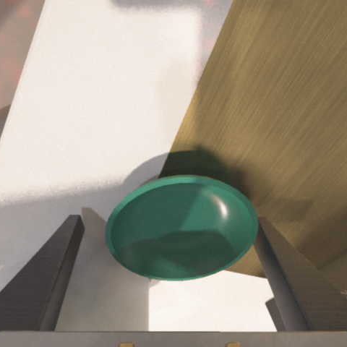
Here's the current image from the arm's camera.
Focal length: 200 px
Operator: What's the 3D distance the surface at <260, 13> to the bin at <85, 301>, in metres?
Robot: Around 0.150 m, point to point.
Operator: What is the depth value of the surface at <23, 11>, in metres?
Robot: It's roughly 0.385 m from the lens.
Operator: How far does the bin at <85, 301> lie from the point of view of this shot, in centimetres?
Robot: Estimated at 10.3 cm.
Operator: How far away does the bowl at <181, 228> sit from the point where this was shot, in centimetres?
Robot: Approximately 12.9 cm.
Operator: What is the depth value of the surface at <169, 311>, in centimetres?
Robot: About 19.7 cm.
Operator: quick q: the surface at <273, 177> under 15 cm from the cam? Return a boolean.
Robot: True
